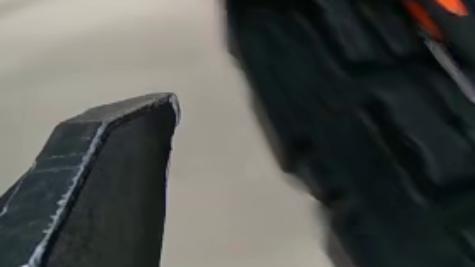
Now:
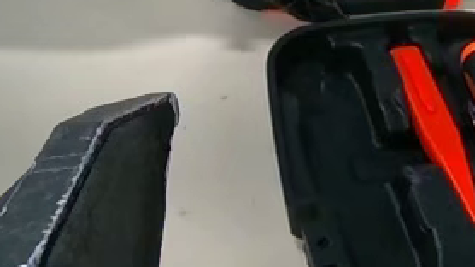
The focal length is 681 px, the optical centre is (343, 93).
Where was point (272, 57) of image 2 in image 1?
[228, 5]
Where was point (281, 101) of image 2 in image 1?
[242, 45]
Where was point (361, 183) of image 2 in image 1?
[338, 114]
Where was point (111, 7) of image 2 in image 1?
out of view
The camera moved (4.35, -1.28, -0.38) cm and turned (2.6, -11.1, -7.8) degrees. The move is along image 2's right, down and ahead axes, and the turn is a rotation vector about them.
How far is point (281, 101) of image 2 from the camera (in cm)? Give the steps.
In image 1: (242, 45)
Lens distortion: small
With the camera's turn undone = (242, 45) rotated by (-2.6, 11.1, 7.8) degrees = (380, 72)
Disparity in x = 380 − 281 = 99 px
Pixels from centre = 380 − 343 = 37 px
Depth = (focal length × move right − pixels from centre × move ahead) ÷ disparity = (681 × 4.35 − 37 × (-0.38)) ÷ 99 = (2962.35 − (-14.06)) ÷ 99 = 2976.41 ÷ 99 = 30.1 cm
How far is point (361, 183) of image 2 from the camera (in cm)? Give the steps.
In image 1: (338, 114)
Lens distortion: small
With the camera's turn undone = (338, 114) rotated by (-2.6, 11.1, 7.8) degrees = (466, 154)
Disparity in x = 466 − 361 = 105 px
Pixels from centre = 466 − 343 = 123 px
Depth = (focal length × move right − pixels from centre × move ahead) ÷ disparity = (681 × 4.35 − 123 × (-0.38)) ÷ 105 = (2962.35 − (-46.74)) ÷ 105 = 3009.09 ÷ 105 = 28.7 cm
